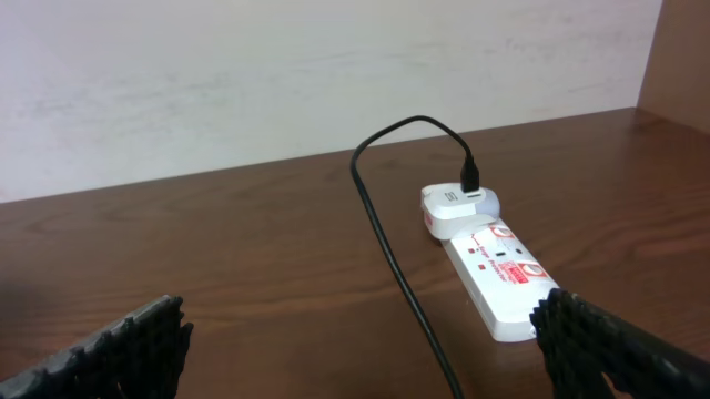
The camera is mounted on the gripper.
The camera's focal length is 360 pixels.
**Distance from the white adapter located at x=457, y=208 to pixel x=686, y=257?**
approximately 201 millimetres

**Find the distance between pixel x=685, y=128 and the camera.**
approximately 526 millimetres

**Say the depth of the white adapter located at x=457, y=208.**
approximately 357 millimetres

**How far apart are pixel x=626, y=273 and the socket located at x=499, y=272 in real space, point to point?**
approximately 117 millimetres

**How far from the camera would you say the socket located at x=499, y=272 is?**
approximately 298 millimetres

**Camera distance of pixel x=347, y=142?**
approximately 624 millimetres

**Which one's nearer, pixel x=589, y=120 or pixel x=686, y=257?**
pixel x=686, y=257

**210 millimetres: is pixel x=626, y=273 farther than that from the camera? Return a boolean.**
true

